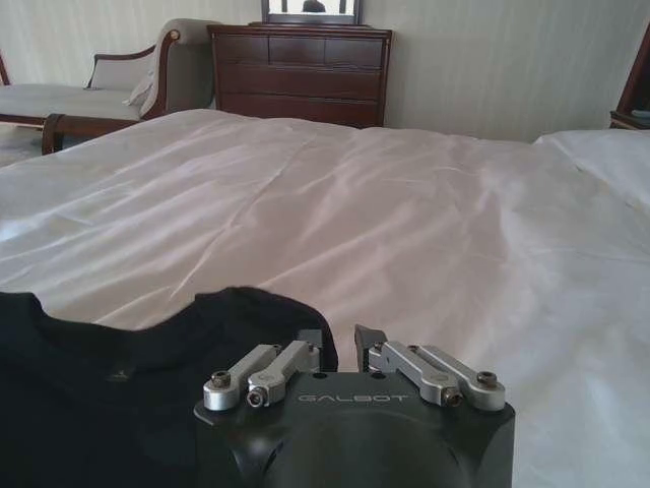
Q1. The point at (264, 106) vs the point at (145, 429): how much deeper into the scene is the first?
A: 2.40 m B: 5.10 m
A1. A: 2.40 m

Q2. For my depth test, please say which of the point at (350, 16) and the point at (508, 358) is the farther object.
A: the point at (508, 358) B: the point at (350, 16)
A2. B: the point at (350, 16)

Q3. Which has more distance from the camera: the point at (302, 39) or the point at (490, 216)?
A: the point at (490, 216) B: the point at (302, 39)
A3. B: the point at (302, 39)

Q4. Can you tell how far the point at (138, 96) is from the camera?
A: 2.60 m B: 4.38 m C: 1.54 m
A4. A: 2.60 m

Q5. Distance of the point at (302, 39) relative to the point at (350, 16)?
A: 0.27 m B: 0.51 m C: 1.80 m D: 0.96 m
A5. B: 0.51 m

